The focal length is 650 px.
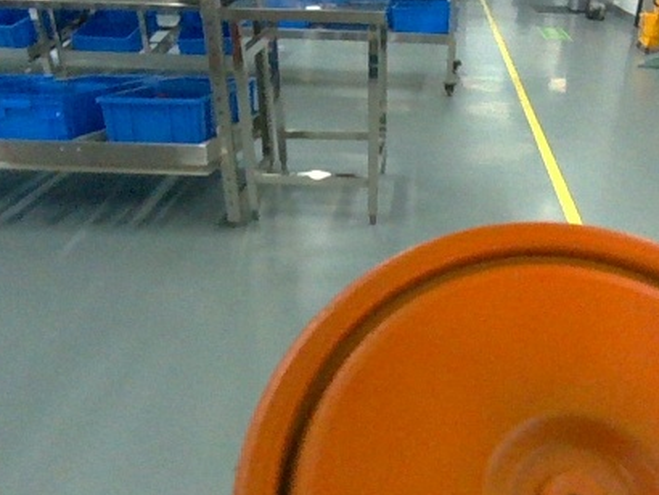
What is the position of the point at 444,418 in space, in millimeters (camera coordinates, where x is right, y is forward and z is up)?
(15, 80, -22)

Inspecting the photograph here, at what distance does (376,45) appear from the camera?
2245mm

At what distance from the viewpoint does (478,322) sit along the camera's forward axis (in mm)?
82

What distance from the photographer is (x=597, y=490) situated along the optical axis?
0.074m

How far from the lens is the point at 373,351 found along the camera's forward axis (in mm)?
82

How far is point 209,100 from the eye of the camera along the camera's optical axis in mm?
2384

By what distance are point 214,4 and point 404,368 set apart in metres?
2.283

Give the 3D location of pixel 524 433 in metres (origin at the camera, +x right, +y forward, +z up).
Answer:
(0.025, 0.079, -0.024)

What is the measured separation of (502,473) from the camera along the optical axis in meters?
0.077

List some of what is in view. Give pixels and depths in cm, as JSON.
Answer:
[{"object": "orange cap", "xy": [566, 487], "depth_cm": 7.5}]

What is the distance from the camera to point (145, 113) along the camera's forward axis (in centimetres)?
229.8

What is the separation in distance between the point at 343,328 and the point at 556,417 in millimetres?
30

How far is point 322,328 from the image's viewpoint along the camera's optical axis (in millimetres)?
83
